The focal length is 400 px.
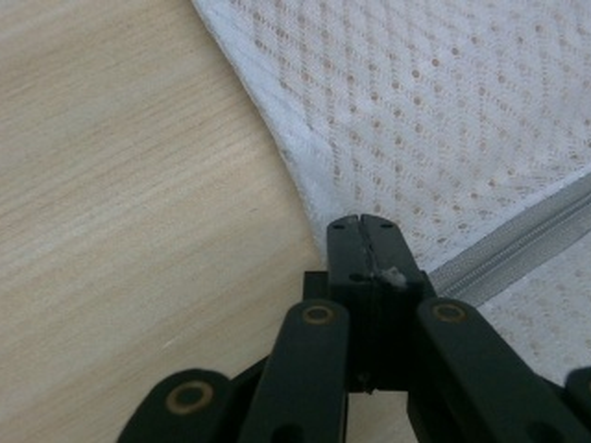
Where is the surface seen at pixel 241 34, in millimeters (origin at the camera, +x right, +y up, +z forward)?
(-17, 60, 130)

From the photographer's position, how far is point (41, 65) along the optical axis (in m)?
0.127

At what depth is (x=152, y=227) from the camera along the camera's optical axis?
0.123 metres

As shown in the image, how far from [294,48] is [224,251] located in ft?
0.225

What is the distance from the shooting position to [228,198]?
0.126 meters

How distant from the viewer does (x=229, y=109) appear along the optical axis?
0.425ft

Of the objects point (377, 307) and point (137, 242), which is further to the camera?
point (137, 242)

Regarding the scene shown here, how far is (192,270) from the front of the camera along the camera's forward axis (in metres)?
0.122

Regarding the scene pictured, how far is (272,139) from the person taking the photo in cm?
12.9

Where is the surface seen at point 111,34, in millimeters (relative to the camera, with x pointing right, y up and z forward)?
(-57, 59, 129)

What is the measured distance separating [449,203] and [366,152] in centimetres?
3.1

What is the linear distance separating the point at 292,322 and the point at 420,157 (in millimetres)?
80

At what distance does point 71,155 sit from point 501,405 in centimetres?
12.7

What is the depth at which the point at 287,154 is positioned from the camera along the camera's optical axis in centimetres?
12.7

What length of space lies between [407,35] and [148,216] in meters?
0.101

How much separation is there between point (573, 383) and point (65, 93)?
0.475 feet

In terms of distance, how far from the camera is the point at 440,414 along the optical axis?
6.5cm

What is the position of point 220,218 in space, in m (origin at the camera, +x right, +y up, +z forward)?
(-0.023, 0.001, 0.125)

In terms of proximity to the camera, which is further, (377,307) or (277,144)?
(277,144)

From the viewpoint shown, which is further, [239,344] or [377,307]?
[239,344]

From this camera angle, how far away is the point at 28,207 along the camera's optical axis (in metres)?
0.122
